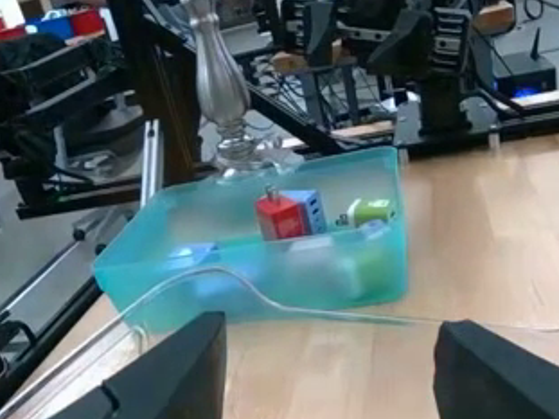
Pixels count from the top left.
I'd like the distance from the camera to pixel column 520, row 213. Around 52.3 centimeters
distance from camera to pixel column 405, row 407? Around 33.3 centimeters
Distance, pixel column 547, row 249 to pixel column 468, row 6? Around 23.4 centimeters
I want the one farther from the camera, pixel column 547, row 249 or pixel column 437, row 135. Pixel column 437, row 135
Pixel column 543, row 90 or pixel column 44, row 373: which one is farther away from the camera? Pixel column 543, row 90
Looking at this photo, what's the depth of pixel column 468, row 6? Around 54.0 centimeters
